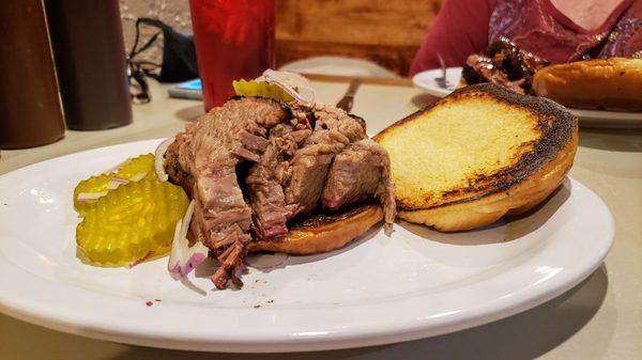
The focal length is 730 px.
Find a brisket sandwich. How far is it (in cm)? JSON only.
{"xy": [279, 178], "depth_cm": 35.7}
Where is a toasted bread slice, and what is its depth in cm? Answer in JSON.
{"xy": [477, 156], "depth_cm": 40.6}
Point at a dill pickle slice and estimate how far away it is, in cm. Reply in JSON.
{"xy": [132, 222], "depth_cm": 35.5}
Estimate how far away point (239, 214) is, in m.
0.341
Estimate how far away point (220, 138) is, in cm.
35.9
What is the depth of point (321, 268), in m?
0.352
